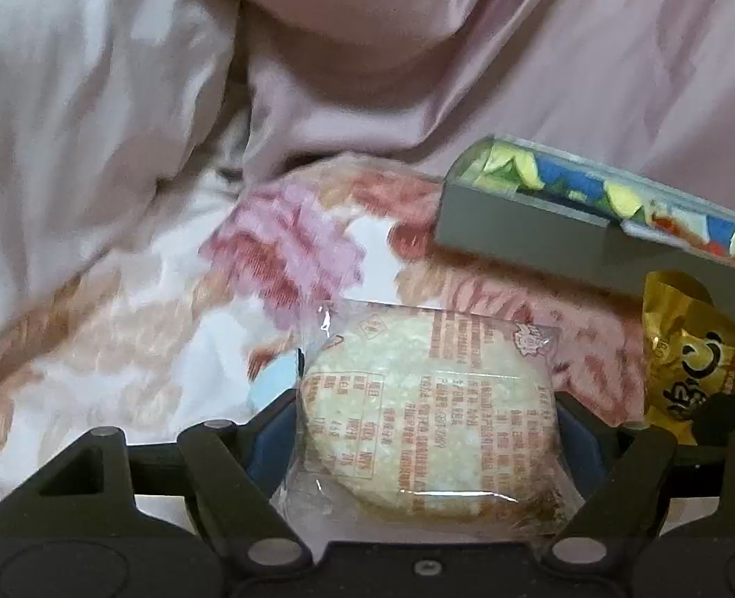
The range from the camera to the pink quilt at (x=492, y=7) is 41.5 centimetres.
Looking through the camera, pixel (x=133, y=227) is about 30.0 centimetres away.
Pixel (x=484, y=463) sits 11.4 centimetres from the camera.
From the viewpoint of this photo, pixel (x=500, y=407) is 12.5 centimetres away.
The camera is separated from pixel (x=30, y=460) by 16.3 centimetres.
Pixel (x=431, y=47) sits 40.1 centimetres from the camera.
